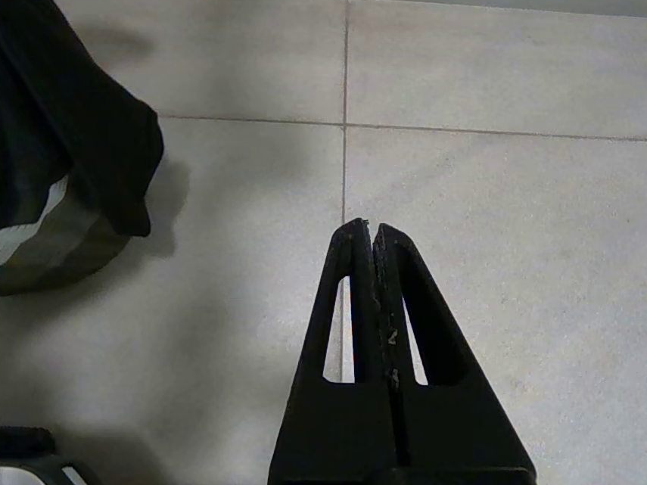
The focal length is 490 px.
<question>Quick one: depth of the spot at pixel (243, 284)?
(A) 26.1 inches (B) 54.6 inches</question>
<answer>(A) 26.1 inches</answer>
<question>Measure the spot at pixel (377, 25) to the spot at pixel (243, 284), straight line.
(A) 18.6 inches (B) 10.4 inches (C) 5.9 inches (D) 3.3 inches</question>
<answer>(A) 18.6 inches</answer>
<question>What is the Euclidean distance between the spot at pixel (215, 263) and the spot at pixel (545, 241)?
(A) 32.9 inches (B) 18.6 inches</question>
<answer>(B) 18.6 inches</answer>
<question>Depth estimate for the spot at pixel (545, 241), please.
(A) 15.7 inches (B) 27.4 inches (C) 9.0 inches</question>
<answer>(B) 27.4 inches</answer>
<question>What is the distance between the camera and the spot at pixel (426, 217)?
(A) 27.6 inches (B) 18.7 inches (C) 12.7 inches (D) 8.6 inches</question>
<answer>(A) 27.6 inches</answer>
<question>Please report the distance between the lens and the spot at pixel (215, 263).
(A) 16.4 inches (B) 26.4 inches</question>
<answer>(B) 26.4 inches</answer>
<question>Give me the range from the camera to the spot at pixel (377, 25).
(A) 8.6 inches (B) 31.2 inches (C) 13.3 inches (D) 20.3 inches</question>
<answer>(B) 31.2 inches</answer>
